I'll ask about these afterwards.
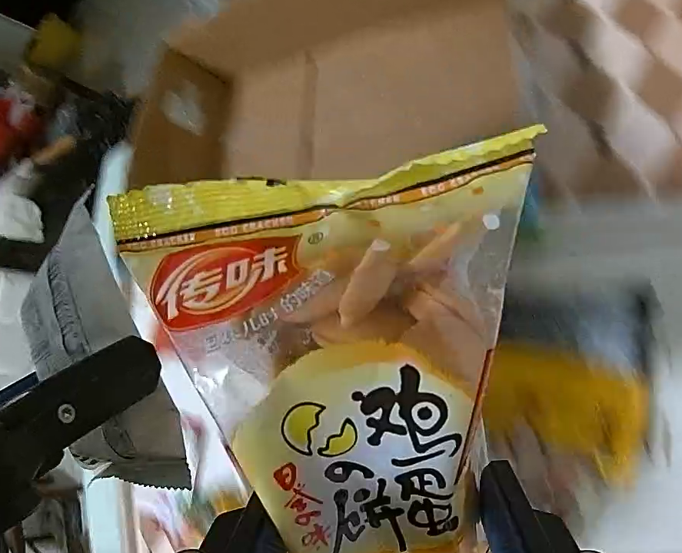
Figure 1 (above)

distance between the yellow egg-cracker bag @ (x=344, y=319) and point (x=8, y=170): 186.1 centimetres
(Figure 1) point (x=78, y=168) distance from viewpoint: 169.0 centimetres
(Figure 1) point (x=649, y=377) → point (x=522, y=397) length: 9.1 centimetres
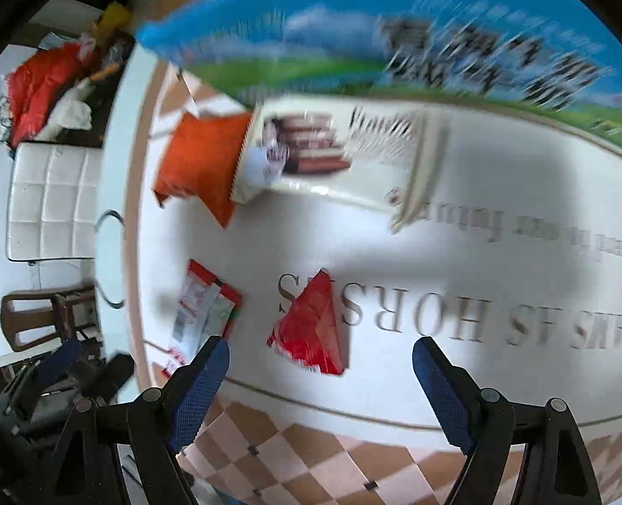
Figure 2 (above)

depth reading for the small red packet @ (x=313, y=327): 18.0 centimetres
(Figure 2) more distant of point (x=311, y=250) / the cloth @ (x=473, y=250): Point (x=311, y=250)
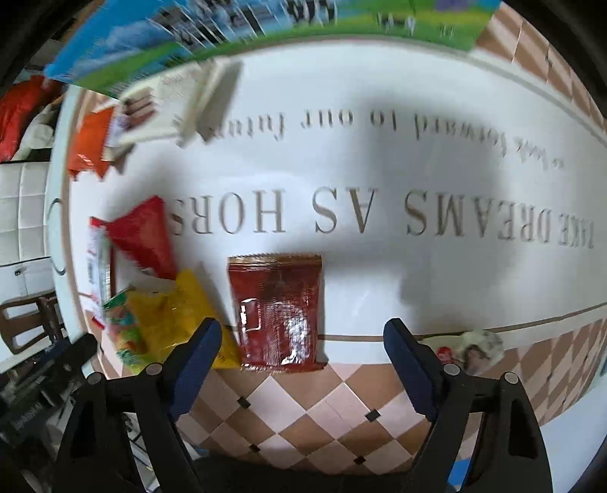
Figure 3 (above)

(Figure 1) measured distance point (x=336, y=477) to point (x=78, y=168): 197.4 centimetres
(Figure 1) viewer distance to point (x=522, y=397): 30.6 centimetres
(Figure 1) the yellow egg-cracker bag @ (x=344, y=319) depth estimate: 9.6 centimetres
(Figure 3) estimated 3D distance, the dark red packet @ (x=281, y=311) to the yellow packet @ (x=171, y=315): 9.5 centimetres
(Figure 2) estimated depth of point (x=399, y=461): 16.6 centimetres
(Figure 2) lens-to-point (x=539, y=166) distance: 12.3 centimetres
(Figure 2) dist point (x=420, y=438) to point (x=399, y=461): 3.4 centimetres
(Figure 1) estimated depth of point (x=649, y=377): 26.4 centimetres
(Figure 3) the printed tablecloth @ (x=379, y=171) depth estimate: 13.8 centimetres
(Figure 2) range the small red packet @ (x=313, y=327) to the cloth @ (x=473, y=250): 11.8 centimetres
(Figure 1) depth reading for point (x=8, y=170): 142.8 centimetres
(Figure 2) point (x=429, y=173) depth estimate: 15.1 centimetres
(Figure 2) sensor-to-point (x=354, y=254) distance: 17.1 centimetres
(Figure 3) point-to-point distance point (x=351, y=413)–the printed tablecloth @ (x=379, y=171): 19.4 centimetres
